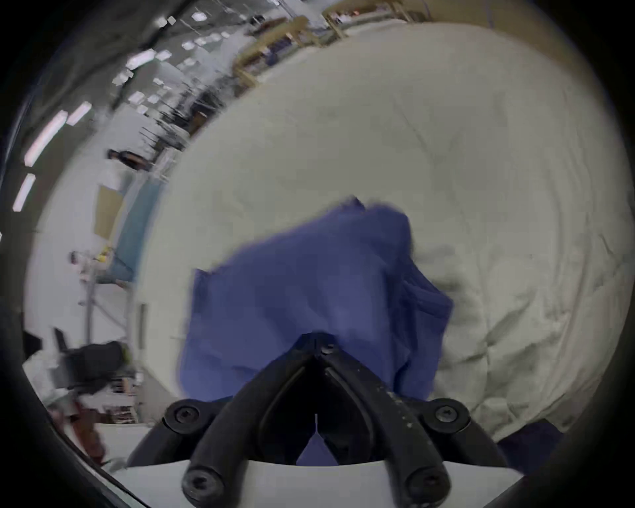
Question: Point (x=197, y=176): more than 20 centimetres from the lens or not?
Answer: Yes

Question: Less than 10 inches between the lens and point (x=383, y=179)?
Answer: Yes

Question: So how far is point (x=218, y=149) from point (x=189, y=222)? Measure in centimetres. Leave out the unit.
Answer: 23.3

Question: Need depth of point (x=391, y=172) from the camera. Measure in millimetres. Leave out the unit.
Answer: 158

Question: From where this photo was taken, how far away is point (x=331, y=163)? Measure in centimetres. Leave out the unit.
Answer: 19.7

